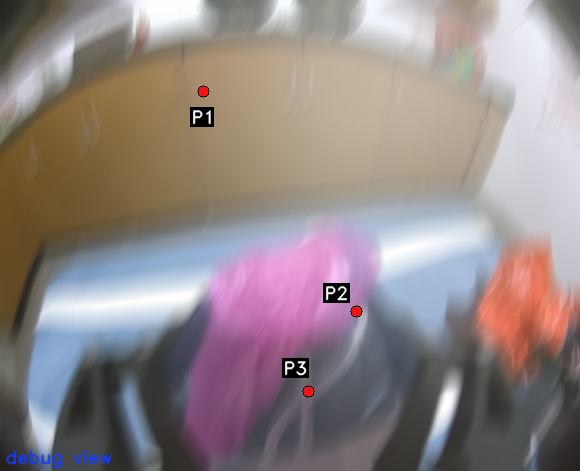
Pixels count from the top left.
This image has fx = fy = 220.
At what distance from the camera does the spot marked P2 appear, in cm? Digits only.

10.7

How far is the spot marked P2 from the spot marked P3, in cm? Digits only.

5.6

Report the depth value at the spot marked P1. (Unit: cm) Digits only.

56.1

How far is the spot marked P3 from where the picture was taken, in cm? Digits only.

10.6

